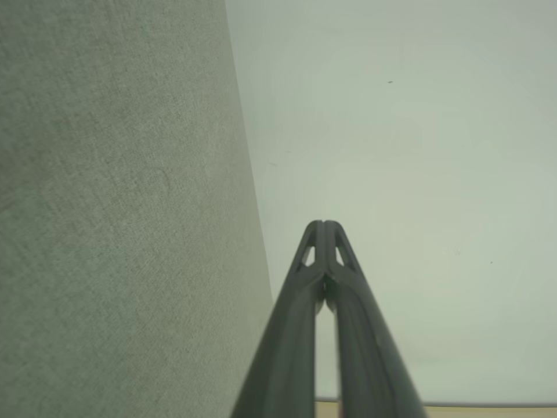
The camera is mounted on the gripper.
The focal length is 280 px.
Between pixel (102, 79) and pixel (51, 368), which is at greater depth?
pixel (102, 79)
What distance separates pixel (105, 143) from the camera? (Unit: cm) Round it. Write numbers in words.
sixteen centimetres
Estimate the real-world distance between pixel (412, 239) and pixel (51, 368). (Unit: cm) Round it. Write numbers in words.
sixty-two centimetres
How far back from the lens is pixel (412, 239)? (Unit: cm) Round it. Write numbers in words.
sixty centimetres
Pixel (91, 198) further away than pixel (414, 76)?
no
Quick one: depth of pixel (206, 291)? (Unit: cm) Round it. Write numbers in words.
twenty-eight centimetres
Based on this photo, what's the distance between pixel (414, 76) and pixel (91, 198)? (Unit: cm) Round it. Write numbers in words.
fifty-three centimetres
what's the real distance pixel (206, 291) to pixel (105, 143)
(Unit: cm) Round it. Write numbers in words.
seventeen centimetres
